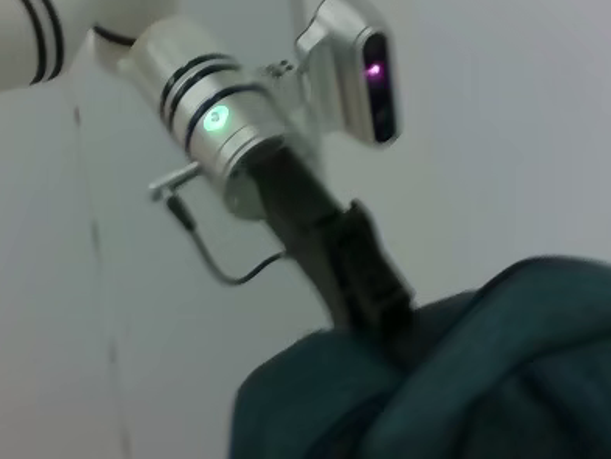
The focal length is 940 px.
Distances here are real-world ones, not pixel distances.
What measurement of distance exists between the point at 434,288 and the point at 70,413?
700 millimetres

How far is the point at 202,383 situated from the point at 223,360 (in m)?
0.050

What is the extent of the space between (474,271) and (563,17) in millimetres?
323

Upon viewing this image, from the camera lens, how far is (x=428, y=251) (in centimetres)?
108.6

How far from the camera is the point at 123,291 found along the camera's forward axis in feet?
4.898

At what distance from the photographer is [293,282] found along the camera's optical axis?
1.535 metres

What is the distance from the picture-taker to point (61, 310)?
4.853ft

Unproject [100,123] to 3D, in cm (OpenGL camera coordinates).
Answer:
(-31.9, 16.5, -145.1)

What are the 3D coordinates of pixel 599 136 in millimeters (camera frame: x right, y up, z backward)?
(227, 72, -752)

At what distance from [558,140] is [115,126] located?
829mm

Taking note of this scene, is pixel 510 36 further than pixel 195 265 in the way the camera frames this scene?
No

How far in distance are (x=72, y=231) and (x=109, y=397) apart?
0.277 metres

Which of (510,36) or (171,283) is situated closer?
(510,36)

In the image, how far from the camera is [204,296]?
1515 mm

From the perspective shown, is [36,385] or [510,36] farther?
[36,385]

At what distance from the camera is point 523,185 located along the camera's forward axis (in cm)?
87.2

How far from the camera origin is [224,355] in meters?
1.529

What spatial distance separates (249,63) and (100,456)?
0.674 m

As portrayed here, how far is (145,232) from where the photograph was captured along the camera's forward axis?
148.7cm

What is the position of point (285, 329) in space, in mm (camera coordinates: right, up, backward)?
(-33, -163, -1540)

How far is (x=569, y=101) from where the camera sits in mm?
771
